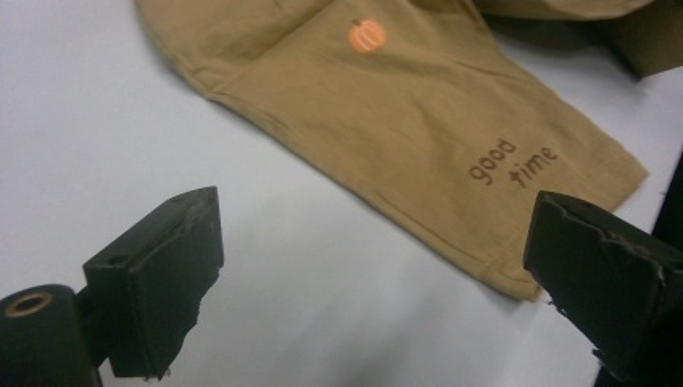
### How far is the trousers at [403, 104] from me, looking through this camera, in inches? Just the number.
8.5

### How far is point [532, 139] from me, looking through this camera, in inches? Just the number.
8.2

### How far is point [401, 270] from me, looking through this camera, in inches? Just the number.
6.0

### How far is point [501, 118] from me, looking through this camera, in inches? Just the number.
8.5

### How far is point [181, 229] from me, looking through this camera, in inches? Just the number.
2.9

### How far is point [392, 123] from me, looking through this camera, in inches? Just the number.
8.1

